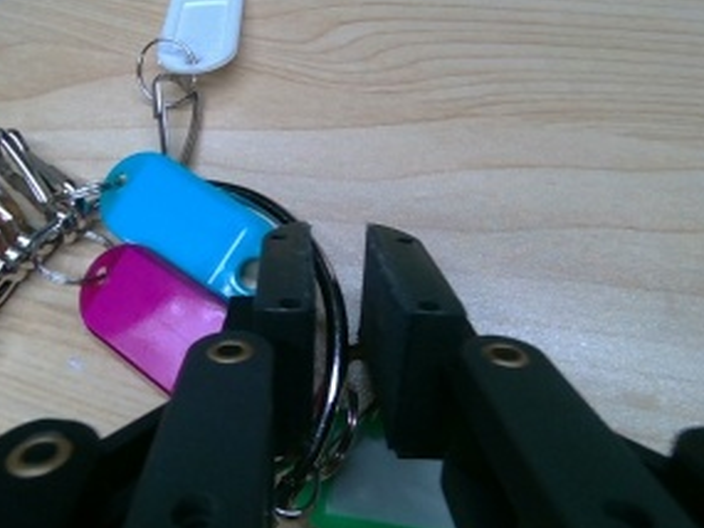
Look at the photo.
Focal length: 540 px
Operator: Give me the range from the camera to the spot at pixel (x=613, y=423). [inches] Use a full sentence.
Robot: Looking through the camera, the spot at pixel (x=613, y=423) is about 4.2 inches away.
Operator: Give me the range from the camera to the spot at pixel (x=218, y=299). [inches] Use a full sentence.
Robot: Looking through the camera, the spot at pixel (x=218, y=299) is about 4.0 inches away.
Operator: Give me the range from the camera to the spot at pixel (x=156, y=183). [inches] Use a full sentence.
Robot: Looking through the camera, the spot at pixel (x=156, y=183) is about 4.6 inches away.
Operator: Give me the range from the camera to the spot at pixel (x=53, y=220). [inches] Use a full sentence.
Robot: Looking through the camera, the spot at pixel (x=53, y=220) is about 4.7 inches away.
